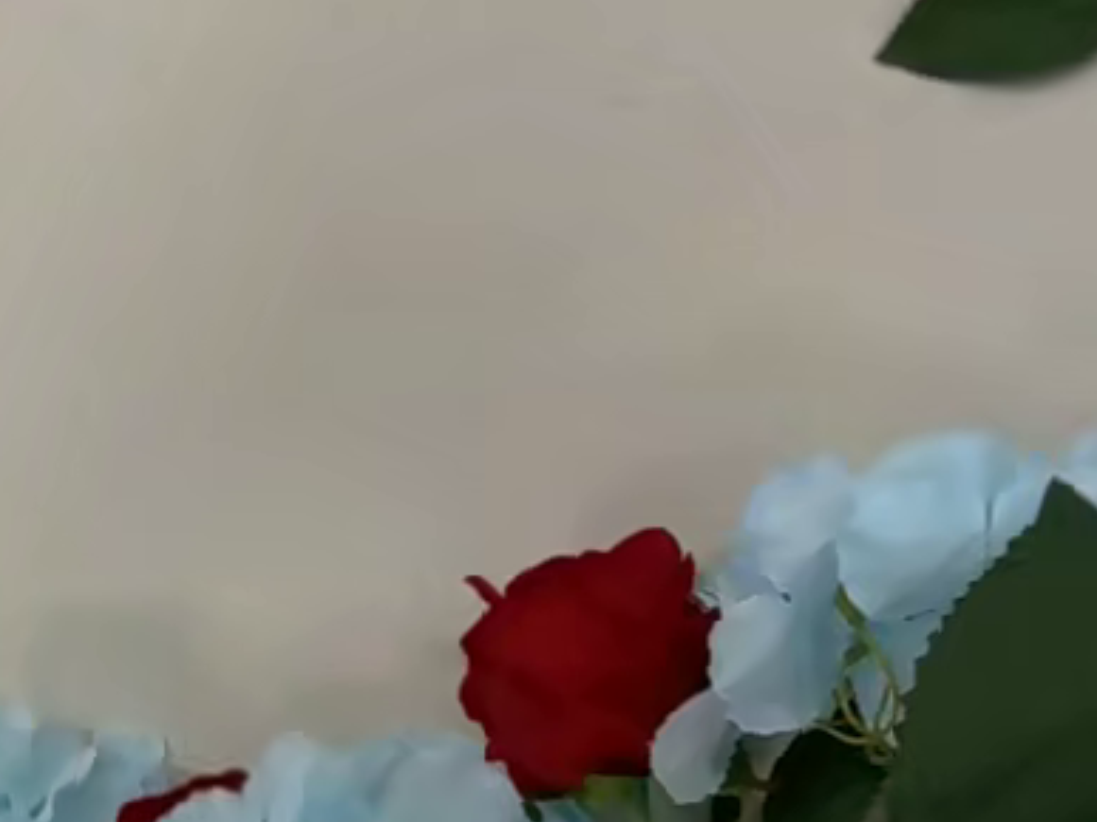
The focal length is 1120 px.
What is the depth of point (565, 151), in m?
0.359
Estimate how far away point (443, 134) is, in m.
0.379
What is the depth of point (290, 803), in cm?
27.8
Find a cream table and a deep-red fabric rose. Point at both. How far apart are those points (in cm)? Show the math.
Cream table: pixel (452, 236), depth ≈ 37.5 cm
Deep-red fabric rose: pixel (588, 656), depth ≈ 27.6 cm
Difference in the image plane ≈ 14.3 cm
Depth difference = 37.5 - 27.6 = 9.9 cm
Straight-line distance = √(difference in the image plane² + depth difference²) = √(14.3² + 9.9²) = 17.4 cm
